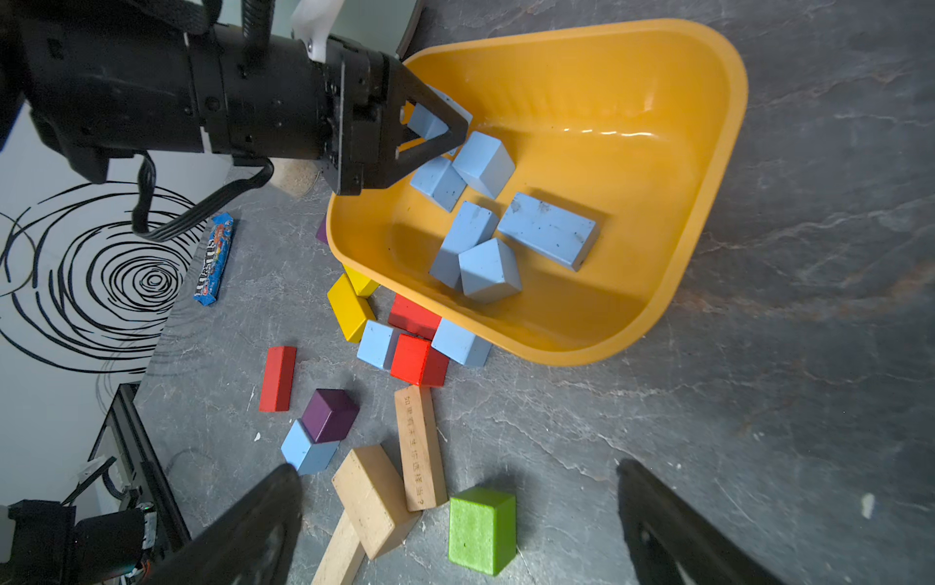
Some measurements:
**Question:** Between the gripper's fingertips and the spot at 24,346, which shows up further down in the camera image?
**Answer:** The gripper's fingertips

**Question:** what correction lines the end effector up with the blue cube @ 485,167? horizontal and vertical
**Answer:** Right: 1.8 cm / up: 5.7 cm

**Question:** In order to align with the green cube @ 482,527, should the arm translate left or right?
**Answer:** Right

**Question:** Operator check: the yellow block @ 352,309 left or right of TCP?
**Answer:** Left

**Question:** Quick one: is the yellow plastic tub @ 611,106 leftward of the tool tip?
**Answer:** No

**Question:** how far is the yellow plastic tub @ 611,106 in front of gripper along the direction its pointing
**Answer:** 16.9 cm

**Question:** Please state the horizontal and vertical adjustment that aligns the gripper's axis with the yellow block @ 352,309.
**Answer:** Left: 9.8 cm / down: 6.0 cm

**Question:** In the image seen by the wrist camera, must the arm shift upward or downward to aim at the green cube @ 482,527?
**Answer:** Down

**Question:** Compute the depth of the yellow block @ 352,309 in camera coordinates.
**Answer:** 29.8 cm

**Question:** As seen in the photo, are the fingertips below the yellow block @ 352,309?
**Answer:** Yes

